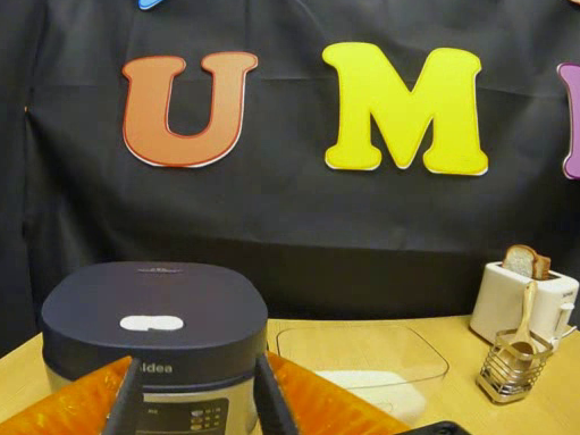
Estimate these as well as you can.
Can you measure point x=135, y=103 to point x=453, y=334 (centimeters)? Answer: 86.6 centimeters or so.
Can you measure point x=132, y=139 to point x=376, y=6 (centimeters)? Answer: 62.9 centimeters or so.
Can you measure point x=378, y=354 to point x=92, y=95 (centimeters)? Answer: 83.4 centimeters or so.
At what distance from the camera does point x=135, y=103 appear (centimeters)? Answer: I'd say 69.7 centimeters.
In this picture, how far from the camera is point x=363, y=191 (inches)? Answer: It's roughly 27.1 inches from the lens.
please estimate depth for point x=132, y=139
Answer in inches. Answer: Around 27.6 inches.
